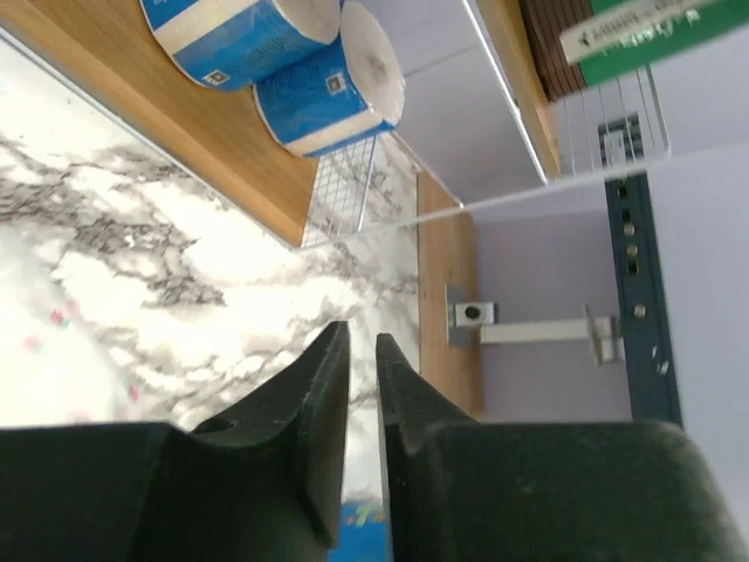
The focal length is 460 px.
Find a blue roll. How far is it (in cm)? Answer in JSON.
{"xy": [227, 43], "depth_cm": 32.2}
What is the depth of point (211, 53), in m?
0.330
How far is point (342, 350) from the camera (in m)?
0.126
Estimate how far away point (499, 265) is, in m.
0.884
